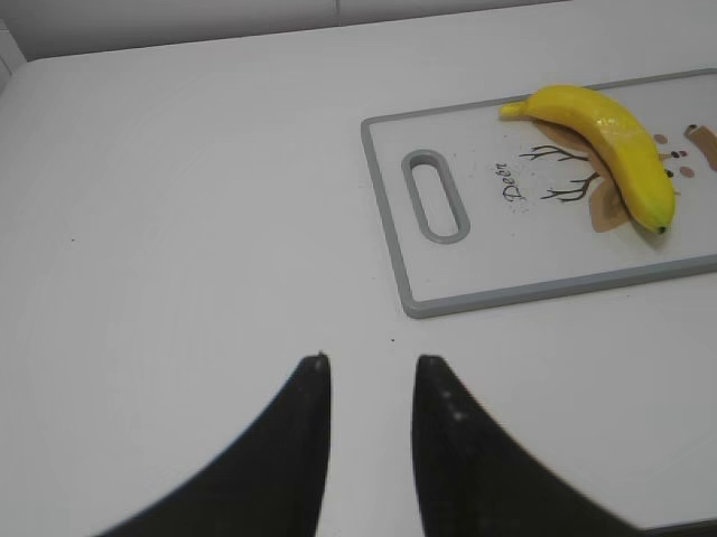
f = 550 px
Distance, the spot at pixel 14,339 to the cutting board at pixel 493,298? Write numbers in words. fourteen inches
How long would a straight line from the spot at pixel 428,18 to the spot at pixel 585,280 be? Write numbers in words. sixteen inches
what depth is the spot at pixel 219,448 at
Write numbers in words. fourteen inches
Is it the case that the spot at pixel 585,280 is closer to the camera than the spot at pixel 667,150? yep
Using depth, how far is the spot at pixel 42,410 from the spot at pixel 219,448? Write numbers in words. five inches
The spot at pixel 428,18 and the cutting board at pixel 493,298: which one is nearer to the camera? the cutting board at pixel 493,298
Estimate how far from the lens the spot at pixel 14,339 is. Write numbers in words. sixteen inches
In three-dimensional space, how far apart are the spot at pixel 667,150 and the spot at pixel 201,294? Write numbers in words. sixteen inches
